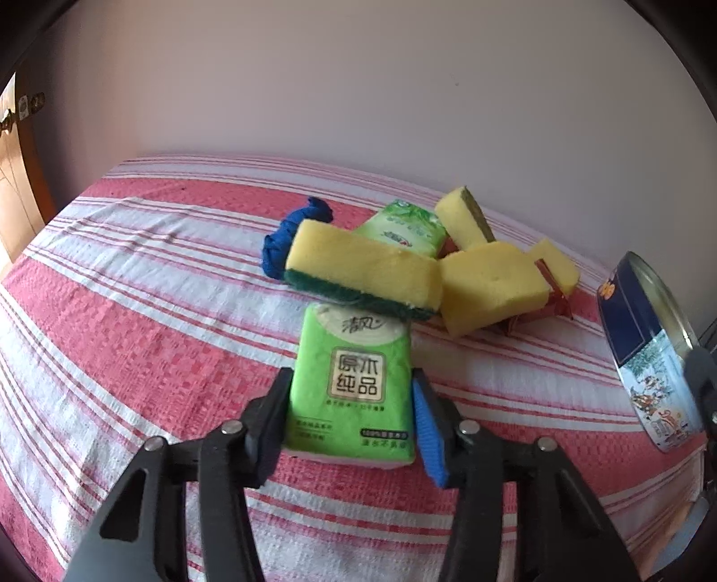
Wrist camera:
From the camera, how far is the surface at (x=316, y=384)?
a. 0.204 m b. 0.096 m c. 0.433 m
b
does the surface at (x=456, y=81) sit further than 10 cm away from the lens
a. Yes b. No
a
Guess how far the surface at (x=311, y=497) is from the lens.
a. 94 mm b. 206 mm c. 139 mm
a
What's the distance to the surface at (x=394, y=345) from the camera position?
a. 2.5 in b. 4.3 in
b
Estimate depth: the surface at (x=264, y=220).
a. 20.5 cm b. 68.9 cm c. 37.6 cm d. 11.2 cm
a
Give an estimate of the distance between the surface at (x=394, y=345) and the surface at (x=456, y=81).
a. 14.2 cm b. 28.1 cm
b
